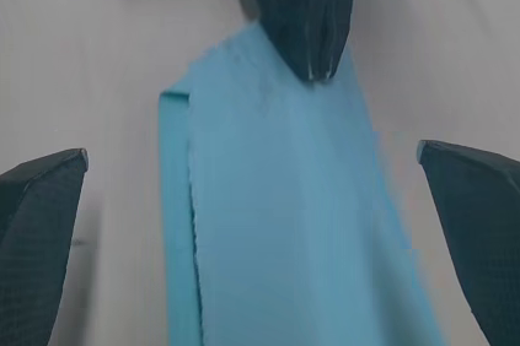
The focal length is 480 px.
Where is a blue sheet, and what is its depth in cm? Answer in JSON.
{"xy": [293, 277], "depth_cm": 12.5}
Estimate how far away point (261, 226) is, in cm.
13.0
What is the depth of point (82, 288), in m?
0.118
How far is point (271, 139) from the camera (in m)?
0.145
